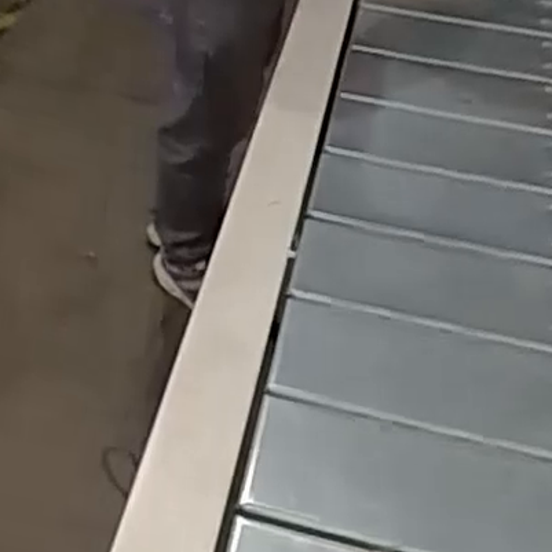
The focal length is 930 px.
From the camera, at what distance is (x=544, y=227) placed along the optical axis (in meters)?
0.895

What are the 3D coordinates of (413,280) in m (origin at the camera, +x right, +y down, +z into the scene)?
(0.117, 0.002, 0.824)

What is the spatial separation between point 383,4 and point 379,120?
26.8 centimetres

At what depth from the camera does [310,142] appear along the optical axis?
0.939m

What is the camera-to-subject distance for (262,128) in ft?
3.084

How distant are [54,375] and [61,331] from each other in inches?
4.36

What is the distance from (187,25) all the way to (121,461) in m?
0.736

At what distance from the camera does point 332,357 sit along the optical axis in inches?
29.57

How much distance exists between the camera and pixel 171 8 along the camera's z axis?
123.9cm

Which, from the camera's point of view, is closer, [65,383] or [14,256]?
[65,383]

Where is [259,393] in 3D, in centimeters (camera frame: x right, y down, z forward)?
(-1.4, 8.8, 73.2)

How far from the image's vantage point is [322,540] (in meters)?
0.646

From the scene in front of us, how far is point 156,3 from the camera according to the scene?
1.247m

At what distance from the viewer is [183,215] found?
62.12 inches

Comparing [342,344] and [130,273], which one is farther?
[130,273]

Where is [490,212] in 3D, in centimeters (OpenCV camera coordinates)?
(19.9, -6.1, 89.6)

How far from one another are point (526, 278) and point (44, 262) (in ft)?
4.147

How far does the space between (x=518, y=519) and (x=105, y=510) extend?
96.3 cm

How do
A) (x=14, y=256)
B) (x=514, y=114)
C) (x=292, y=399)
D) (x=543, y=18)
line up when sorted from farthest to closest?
(x=14, y=256)
(x=543, y=18)
(x=514, y=114)
(x=292, y=399)

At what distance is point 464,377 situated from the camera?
2.459 feet

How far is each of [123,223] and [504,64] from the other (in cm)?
97.3

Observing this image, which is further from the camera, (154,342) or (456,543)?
(154,342)

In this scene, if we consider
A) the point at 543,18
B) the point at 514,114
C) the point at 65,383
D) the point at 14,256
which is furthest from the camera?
the point at 14,256
